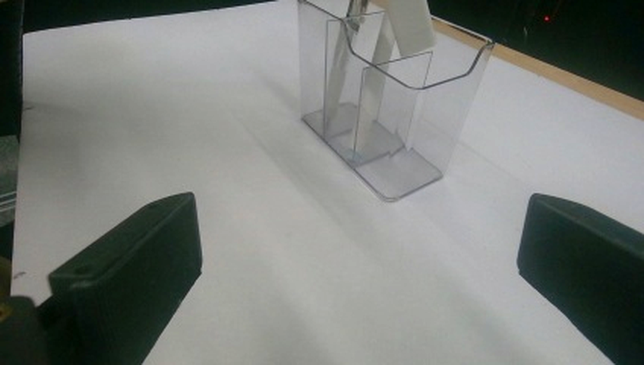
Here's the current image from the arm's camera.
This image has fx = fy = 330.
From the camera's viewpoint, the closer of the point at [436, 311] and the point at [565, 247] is the point at [565, 247].
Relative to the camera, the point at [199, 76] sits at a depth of 355 millimetres.
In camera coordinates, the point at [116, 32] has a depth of 434 millimetres.
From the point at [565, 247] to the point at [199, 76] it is 362 millimetres.
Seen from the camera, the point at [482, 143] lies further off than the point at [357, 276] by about 98 millimetres.
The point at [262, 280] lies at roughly 183 millimetres from the camera.
